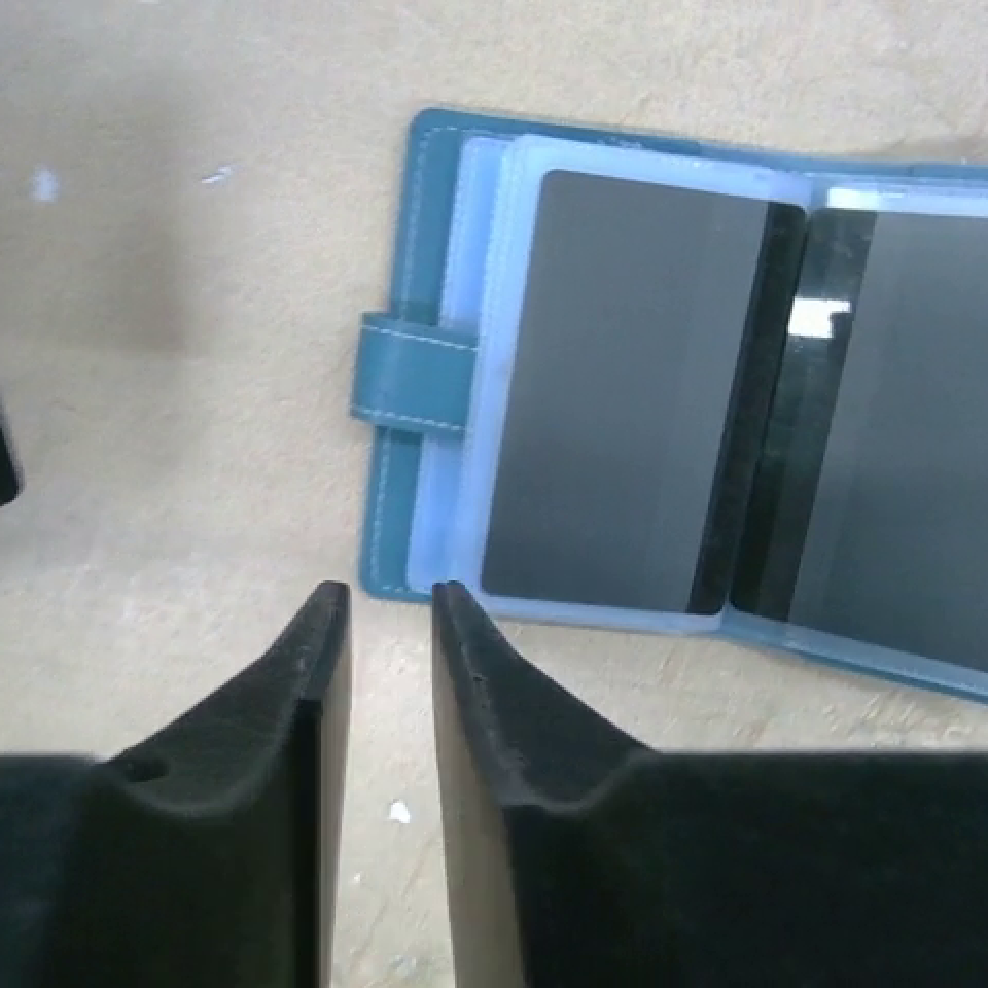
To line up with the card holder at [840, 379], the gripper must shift right.
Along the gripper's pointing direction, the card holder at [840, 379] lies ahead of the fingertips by 47 mm.
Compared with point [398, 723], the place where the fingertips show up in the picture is higher.
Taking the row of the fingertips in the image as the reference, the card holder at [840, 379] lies above it.
